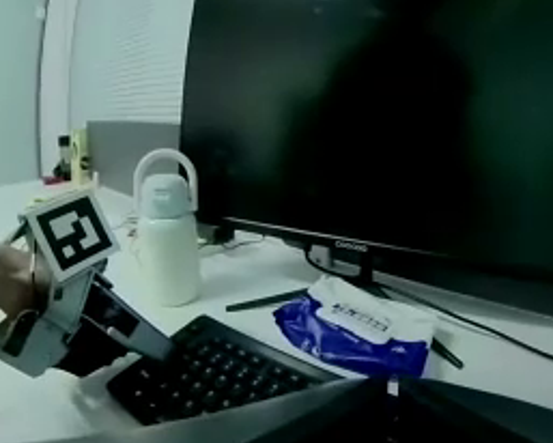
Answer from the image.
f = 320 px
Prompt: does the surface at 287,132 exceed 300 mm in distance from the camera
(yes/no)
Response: Yes

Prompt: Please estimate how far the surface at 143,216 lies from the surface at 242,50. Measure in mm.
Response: 268 mm

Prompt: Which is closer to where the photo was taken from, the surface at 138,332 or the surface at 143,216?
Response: The surface at 138,332

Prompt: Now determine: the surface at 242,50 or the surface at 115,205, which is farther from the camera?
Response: The surface at 115,205

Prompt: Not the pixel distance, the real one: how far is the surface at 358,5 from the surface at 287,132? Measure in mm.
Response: 189 mm

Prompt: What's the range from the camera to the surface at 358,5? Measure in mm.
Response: 358 mm

